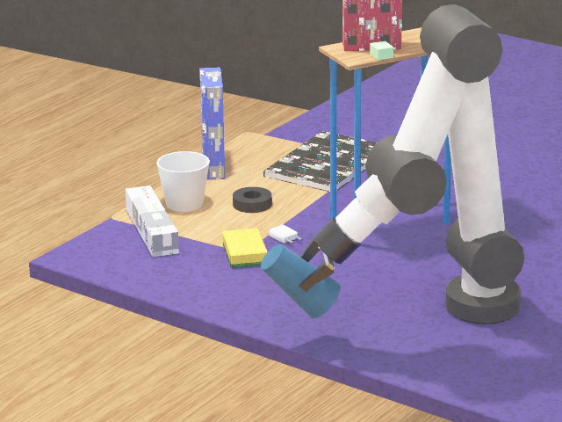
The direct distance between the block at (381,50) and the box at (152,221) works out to 0.48 meters.
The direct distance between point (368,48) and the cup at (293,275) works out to 0.47 meters.
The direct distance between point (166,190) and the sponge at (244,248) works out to 0.25 meters.
